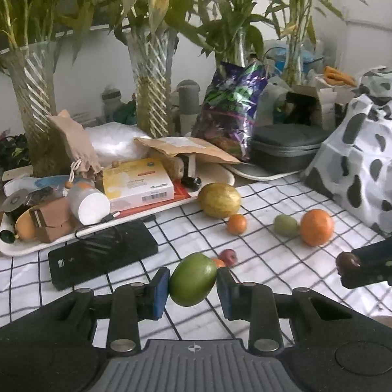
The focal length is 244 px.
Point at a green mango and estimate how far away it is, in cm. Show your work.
Position in the image: (193, 283)
Opposite edges: (177, 304), (207, 256)
Apparent size = √((207 − 177)² + (304 − 256)²) = 57 px
Real size ≈ 3.5 cm
Distance from the camera = focal length × real size ÷ apparent size = 244 × 3.5 ÷ 57 = 15.0 cm
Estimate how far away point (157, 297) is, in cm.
10.8
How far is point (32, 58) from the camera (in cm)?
28.3
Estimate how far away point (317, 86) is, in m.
0.682
